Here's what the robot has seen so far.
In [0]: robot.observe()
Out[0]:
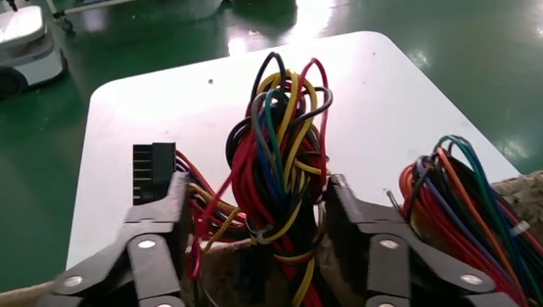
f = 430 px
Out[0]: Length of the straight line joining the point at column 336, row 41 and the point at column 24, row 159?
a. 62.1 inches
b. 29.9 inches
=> a.
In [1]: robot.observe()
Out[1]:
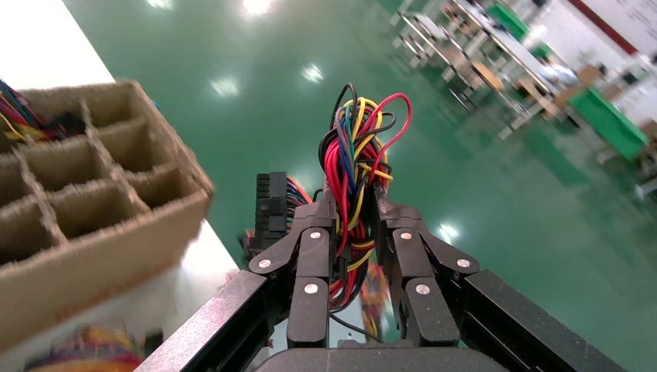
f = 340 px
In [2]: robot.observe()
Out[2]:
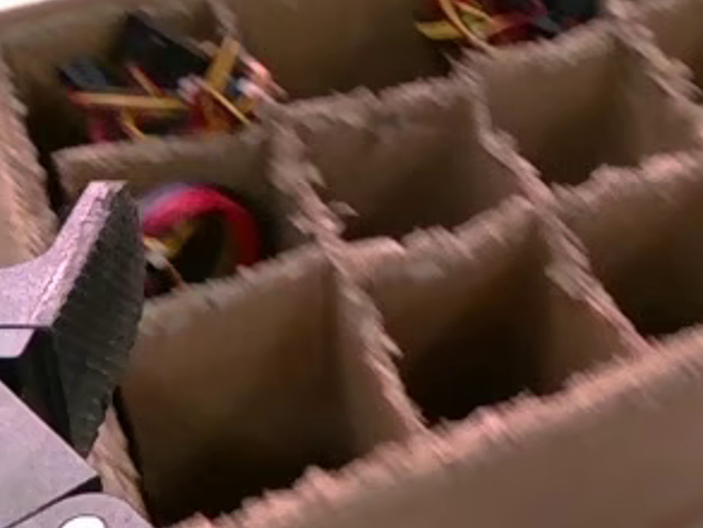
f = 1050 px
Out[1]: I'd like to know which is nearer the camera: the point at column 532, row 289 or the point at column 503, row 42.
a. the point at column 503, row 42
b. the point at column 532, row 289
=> b.
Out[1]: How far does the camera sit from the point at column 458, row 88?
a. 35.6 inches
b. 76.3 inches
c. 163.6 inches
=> c.
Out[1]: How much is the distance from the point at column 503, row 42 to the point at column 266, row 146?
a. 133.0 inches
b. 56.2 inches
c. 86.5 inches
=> a.
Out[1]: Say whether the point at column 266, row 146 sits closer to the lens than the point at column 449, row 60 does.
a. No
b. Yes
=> b.
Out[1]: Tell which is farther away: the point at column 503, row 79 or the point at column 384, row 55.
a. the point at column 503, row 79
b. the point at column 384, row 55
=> a.
